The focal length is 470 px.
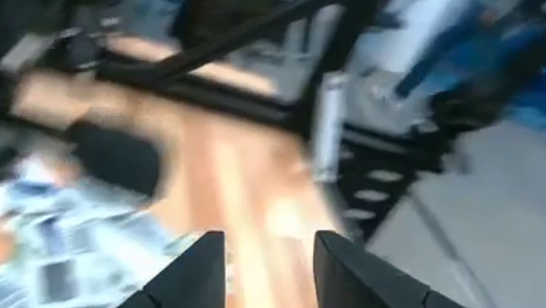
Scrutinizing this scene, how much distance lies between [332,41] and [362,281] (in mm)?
579

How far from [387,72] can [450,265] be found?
2.183 m

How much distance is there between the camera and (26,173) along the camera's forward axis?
1.287 ft

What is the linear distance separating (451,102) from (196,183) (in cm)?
44.3

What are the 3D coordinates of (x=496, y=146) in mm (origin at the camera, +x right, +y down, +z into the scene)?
(1850, -59, 4057)

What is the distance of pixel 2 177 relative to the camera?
0.167 m

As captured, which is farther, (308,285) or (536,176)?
(536,176)

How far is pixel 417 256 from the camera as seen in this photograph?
2.162m

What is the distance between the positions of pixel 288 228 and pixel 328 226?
0.192ft

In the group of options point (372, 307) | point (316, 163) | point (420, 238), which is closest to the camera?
point (372, 307)

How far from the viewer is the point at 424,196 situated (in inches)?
106.93

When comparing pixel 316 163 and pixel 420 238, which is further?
pixel 420 238

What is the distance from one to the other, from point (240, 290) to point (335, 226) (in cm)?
18.0

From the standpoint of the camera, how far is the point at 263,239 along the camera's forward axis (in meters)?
0.463

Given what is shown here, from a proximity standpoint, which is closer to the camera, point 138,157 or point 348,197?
point 138,157

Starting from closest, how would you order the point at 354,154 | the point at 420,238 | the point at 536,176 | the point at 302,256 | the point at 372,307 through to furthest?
1. the point at 372,307
2. the point at 302,256
3. the point at 354,154
4. the point at 420,238
5. the point at 536,176

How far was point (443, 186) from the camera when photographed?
294.5 centimetres

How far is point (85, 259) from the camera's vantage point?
1.126ft

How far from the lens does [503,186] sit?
335.2 cm

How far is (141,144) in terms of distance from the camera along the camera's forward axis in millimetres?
177

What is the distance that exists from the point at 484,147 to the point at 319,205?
3.752 metres

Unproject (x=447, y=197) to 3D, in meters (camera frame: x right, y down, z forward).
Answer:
(1.017, 0.262, 2.824)

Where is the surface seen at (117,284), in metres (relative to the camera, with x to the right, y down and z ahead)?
(-0.118, 0.099, 0.340)
